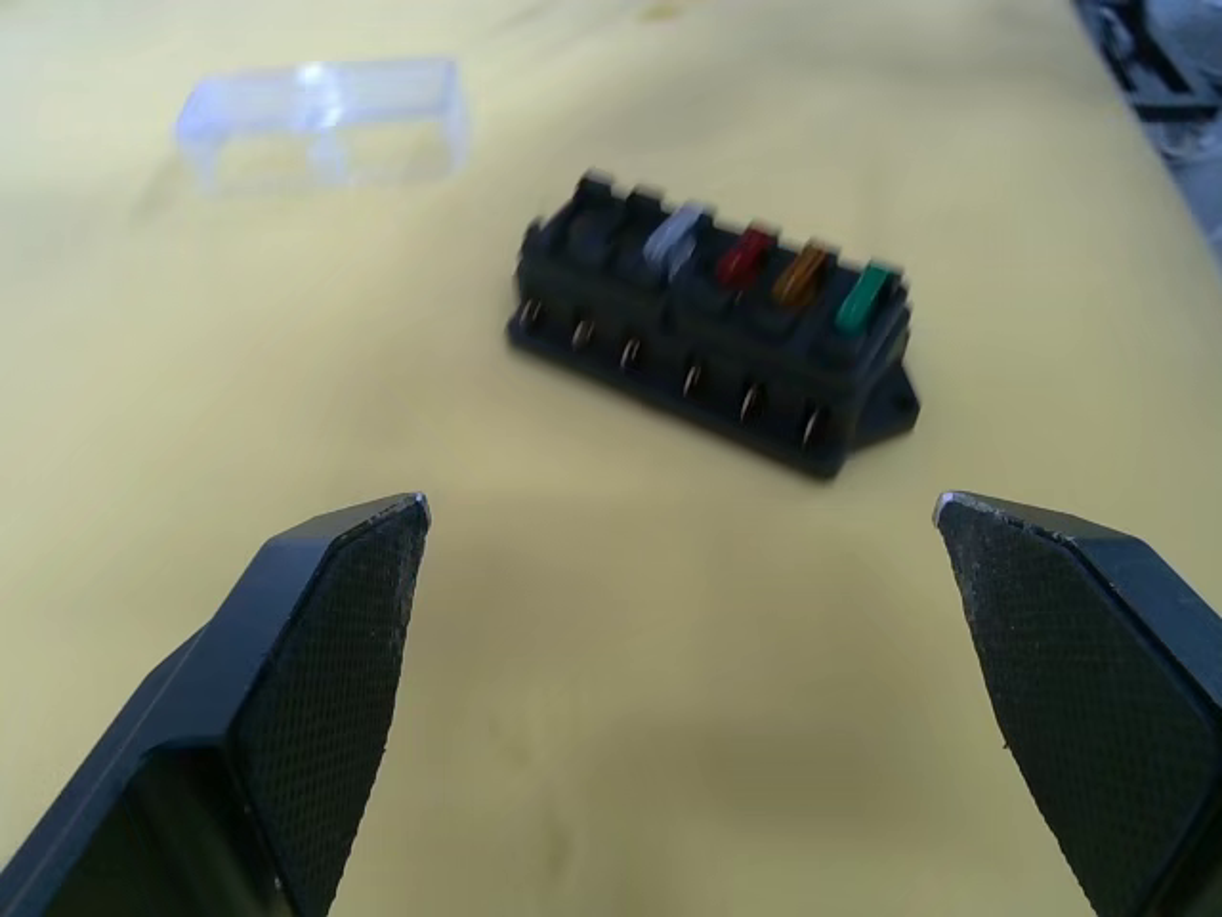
Q1. Is the width of the black fuse box located at (707,335) shorter than 30 millimetres?
Options: Yes | No
A1. No

Q2. How do I get the red fuse located at (739,266) to the location of the green fuse located at (854,314)? Answer in camera directions: left/right, up/down, forward/back.
Options: 23 millimetres left, 14 millimetres down, 13 millimetres back | 23 millimetres right, 14 millimetres down, 13 millimetres back
A2. 23 millimetres right, 14 millimetres down, 13 millimetres back

Q3. where is the black fuse box located at (707,335) relative to the red fuse located at (739,266) in camera left/right, up/down, forward/back terms?
A3. 8 millimetres left, 17 millimetres down, 1 millimetre back

